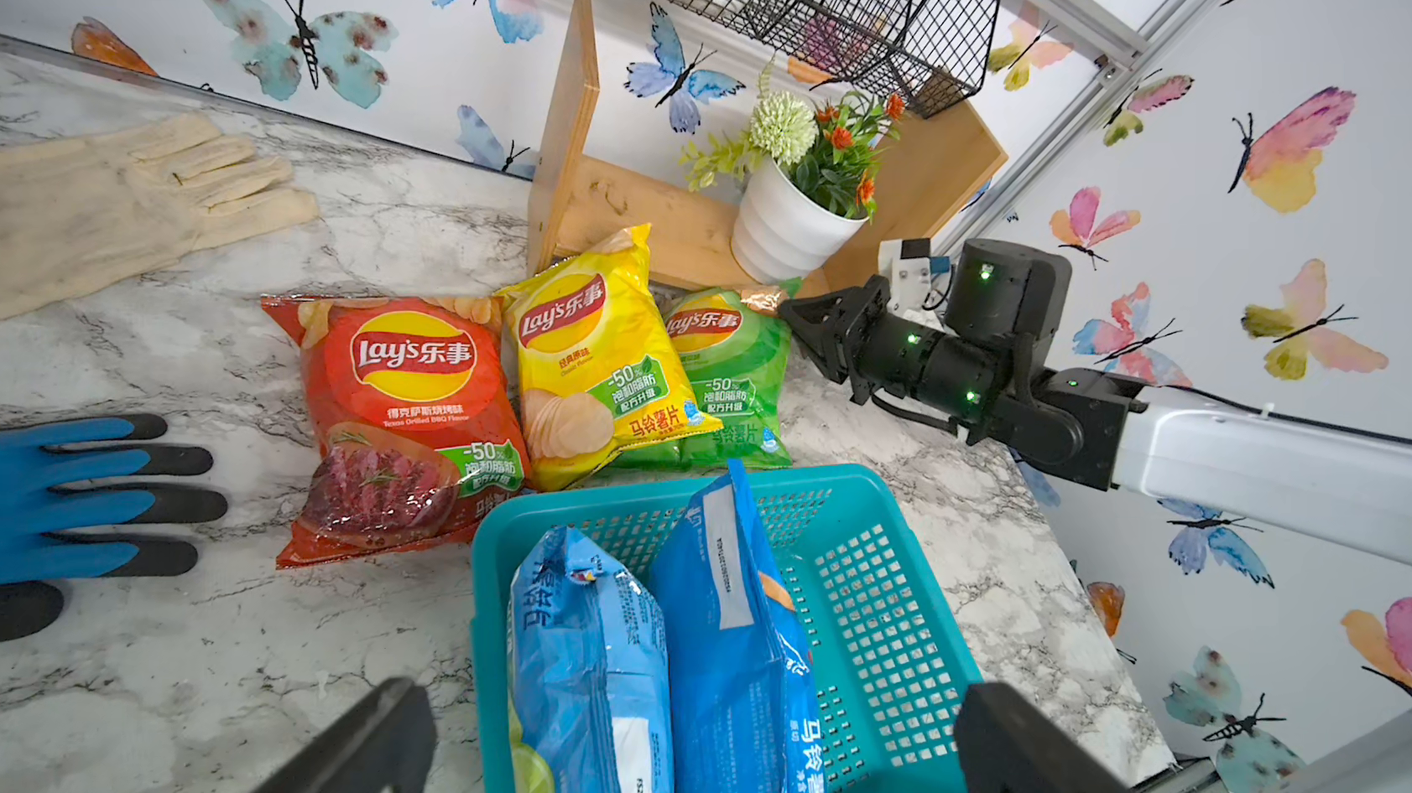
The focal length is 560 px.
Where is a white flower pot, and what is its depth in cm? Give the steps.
Pixel: (789, 232)
Edges: (740, 206), (827, 259)
Apparent size = sqrt((827 - 740)^2 + (259 - 206)^2) = 102 px
Physical size ≈ 10.4 cm
Depth = focal length * physical size / apparent size = 560 * 10.4 / 102 = 57.1 cm
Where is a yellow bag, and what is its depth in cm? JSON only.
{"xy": [610, 400], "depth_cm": 42.6}
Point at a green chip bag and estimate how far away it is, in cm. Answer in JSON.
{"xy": [726, 333], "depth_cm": 50.0}
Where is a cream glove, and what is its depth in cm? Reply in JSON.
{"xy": [28, 246], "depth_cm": 38.5}
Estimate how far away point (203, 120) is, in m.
0.495
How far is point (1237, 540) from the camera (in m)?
0.652
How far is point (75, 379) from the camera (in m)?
0.366
